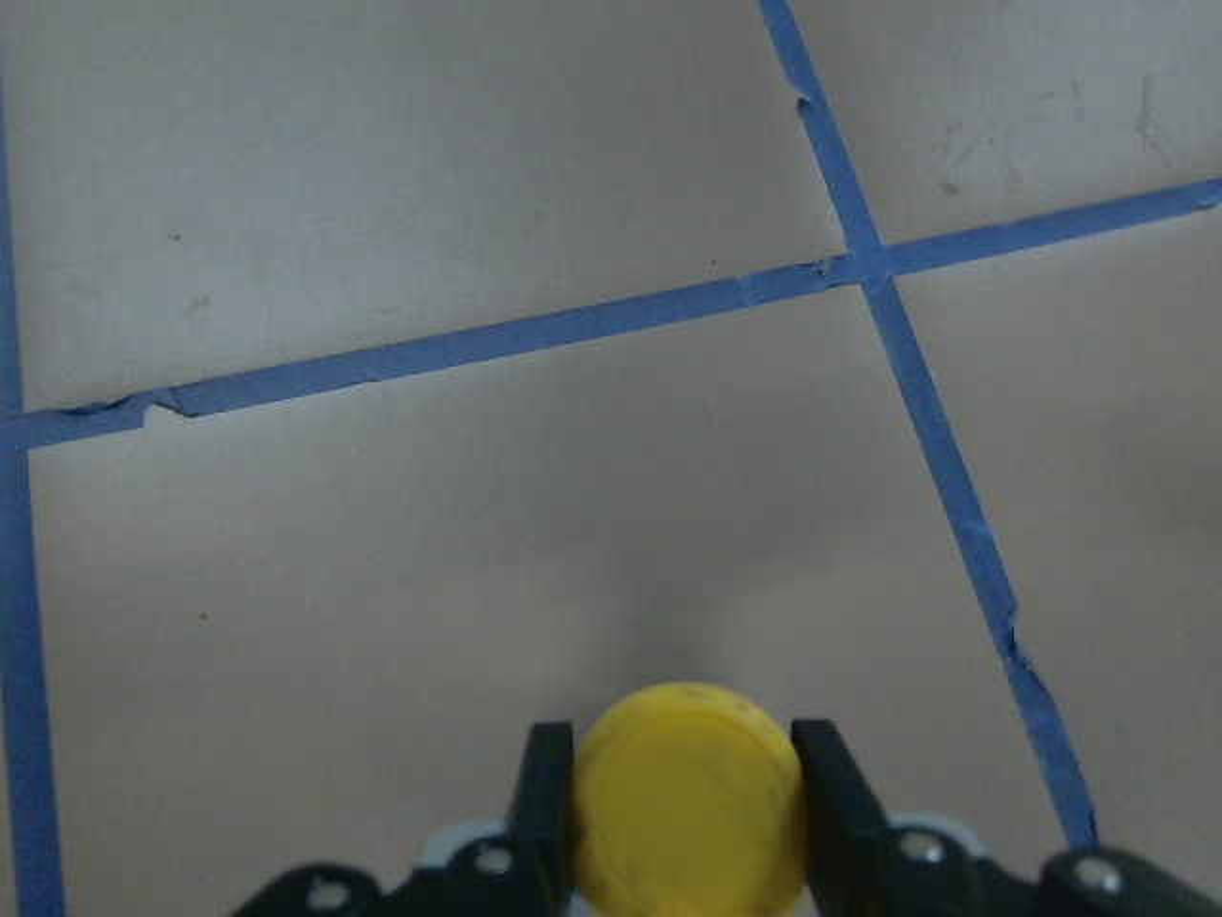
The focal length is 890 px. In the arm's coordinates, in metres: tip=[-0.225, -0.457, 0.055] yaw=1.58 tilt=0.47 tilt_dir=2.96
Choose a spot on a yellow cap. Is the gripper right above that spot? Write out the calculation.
Yellow cap: pixel (690, 801)
Where the gripper would land: (680, 778)
Gap right in the image ≈ -0.001 m
Gap up in the image ≈ -0.003 m
Image right, in the arm's axes = (cos(yaw), sin(yaw)) = (cos(1.58), sin(1.58)) = (-0.009, 1.000)
Image up, in the arm's axes = (-sin(yaw), cos(yaw)) = (-1.000, -0.009)
Move = gap right * image right + gap up * image up = -0.001 * (-0.009, 1.000) + (-0.003) * (-1.000, -0.009) = (0.003, -0.001) m
Target = tip + move = (-0.225, -0.457) + (0.003, -0.001) = (-0.222, -0.458) m
Length of the move = sqrt(0.003^2 + (-0.001)^2) = 0.003 m
Lined up (within 0.02 m)? 0.003 < 0.02, so yes
